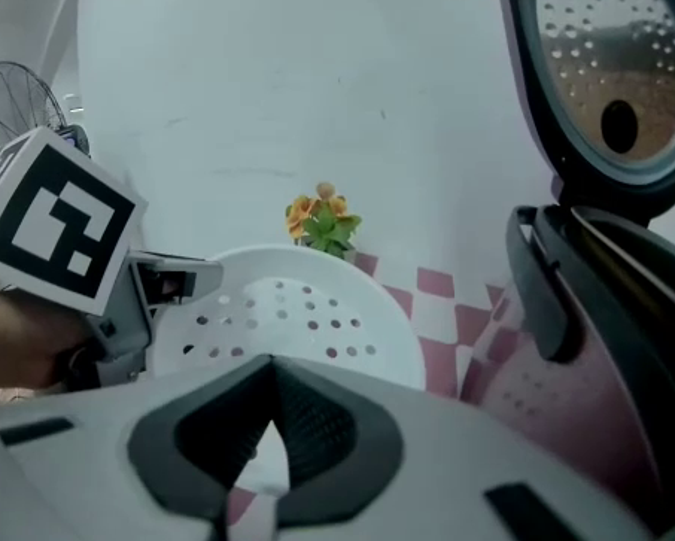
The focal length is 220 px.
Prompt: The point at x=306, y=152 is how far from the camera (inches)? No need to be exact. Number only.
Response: 16

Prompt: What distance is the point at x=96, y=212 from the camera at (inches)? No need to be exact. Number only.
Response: 2

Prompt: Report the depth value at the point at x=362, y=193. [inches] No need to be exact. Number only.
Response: 16

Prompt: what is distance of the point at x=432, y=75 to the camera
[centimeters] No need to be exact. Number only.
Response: 27

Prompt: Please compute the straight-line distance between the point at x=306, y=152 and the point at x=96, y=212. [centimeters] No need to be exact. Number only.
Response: 39

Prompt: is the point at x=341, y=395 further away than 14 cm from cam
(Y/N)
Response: N

